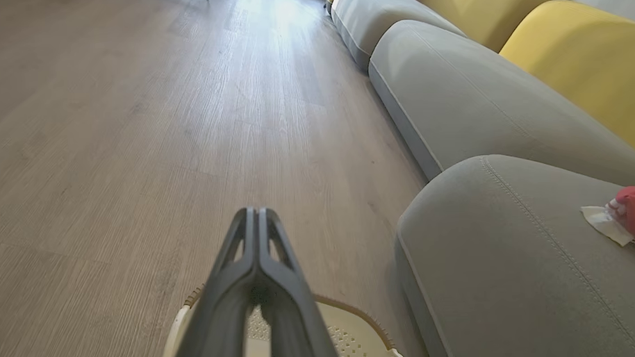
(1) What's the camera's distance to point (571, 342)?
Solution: 41.4 cm.
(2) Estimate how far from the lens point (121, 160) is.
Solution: 73.9 cm.
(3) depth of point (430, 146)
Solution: 115.4 cm.
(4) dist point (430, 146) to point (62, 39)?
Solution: 129.6 cm.
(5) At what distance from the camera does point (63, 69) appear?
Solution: 92.3 cm.
